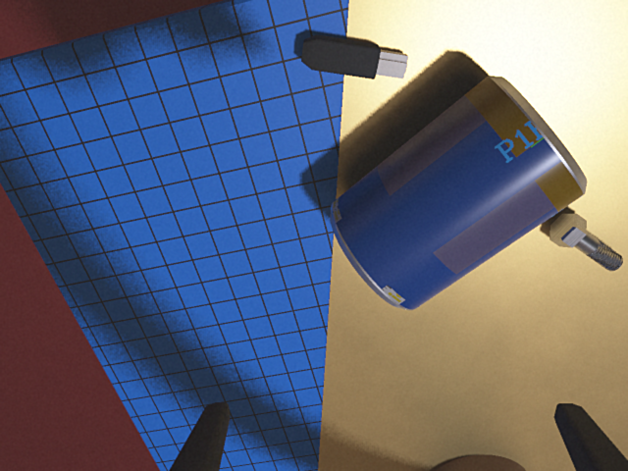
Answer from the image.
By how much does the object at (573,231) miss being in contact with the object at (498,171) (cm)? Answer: About 4 centimetres
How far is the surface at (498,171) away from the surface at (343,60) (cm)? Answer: About 10 centimetres
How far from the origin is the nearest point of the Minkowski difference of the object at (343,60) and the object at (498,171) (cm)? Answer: About 3 centimetres
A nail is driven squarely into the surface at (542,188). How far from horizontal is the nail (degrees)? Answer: About 82°
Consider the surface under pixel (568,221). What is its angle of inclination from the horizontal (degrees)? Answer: About 89°
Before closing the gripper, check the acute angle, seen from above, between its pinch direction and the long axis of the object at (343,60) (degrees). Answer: About 10°
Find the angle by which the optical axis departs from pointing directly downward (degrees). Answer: About 29°
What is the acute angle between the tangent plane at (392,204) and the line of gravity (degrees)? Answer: About 41°
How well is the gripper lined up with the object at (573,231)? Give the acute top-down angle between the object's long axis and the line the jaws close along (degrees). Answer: About 36°
